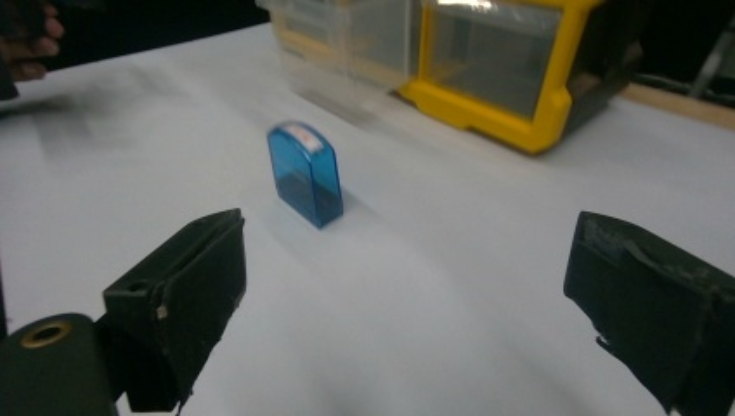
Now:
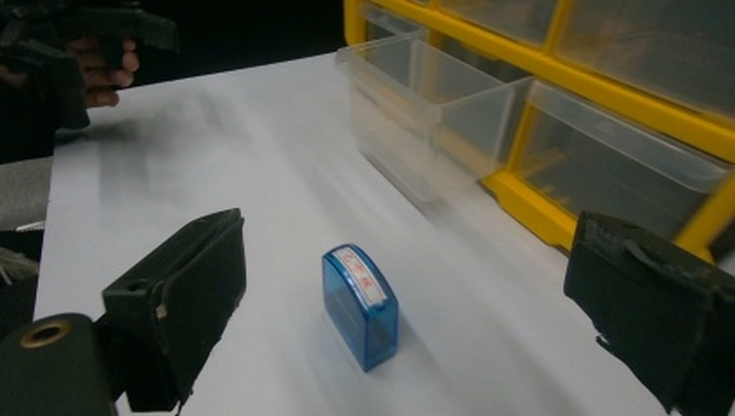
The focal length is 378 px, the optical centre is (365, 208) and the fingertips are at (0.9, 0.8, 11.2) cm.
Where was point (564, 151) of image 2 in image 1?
[465, 61]
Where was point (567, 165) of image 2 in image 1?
[470, 71]
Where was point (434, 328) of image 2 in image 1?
[373, 194]
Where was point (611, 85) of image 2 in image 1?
out of view
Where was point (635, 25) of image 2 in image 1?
out of view
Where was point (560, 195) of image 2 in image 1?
[465, 87]
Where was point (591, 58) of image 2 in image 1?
out of view
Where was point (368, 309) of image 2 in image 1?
[310, 158]
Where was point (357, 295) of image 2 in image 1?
[300, 149]
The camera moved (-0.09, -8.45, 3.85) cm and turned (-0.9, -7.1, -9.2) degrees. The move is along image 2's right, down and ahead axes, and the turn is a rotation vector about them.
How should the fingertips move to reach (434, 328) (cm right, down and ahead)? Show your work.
Match in image 1: (373, 194)
Lens distortion: small
Without the rotation = (373, 194) rotated by (0.9, 7.1, 9.2) degrees = (423, 193)
Disparity in y = 193 - 328 = -135 px
Pixels from centre = 193 - 208 = -15 px
Depth = (focal length * move down - pixels from centre * move ahead) / disparity = (378 * (-8.45) - (-15) * 3.85) / (-135) = (-3194.1 - (-57.75)) / (-135) = -3136.35 / (-135) = 23.2 cm
Right of the camera = (x - centre x) * depth / focal length = (434 - 365) * 23.2 / 378 = 4.2 cm
Down from the camera = (y - centre y) * depth / focal length = (328 - 208) * 23.2 / 378 = 7.4 cm
Offset = (right, down, depth) - fingertips = (4.2, 7.4, 23.2) - (0.9, 0.8, 11.2) = (3.3, 6.6, 12.0) cm
Between the fingers? no
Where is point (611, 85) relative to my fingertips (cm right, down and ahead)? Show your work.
Match in image 1: out of view, so can't triangulate
Depth by eye ≈ 21.3 cm
Right of the camera ≈ 14.0 cm
Down from the camera ≈ -7.0 cm
Offset = (right, down, depth) - fingertips = (14.0, -7.0, 21.3) - (0.9, 0.8, 11.2) = (13.1, -7.8, 10.1) cm
Between the fingers? no
